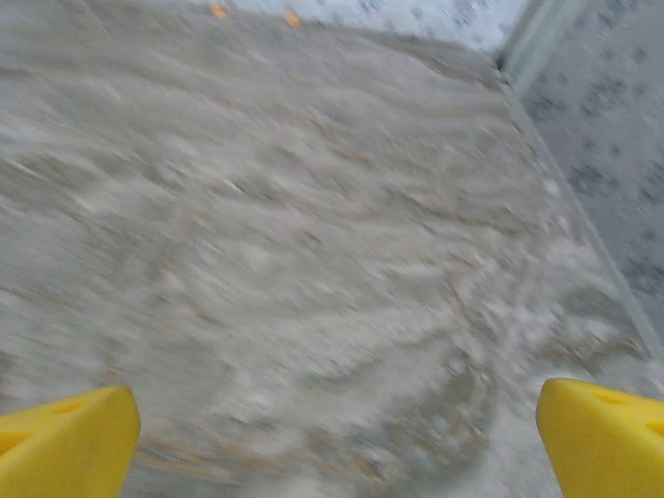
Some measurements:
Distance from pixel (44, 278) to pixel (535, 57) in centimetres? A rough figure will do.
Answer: 54 centimetres.
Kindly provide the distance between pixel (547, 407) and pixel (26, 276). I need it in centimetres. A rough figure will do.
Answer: 25 centimetres.
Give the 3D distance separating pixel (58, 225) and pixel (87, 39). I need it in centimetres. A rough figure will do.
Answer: 19 centimetres.
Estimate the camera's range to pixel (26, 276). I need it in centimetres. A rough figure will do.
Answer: 21 centimetres.
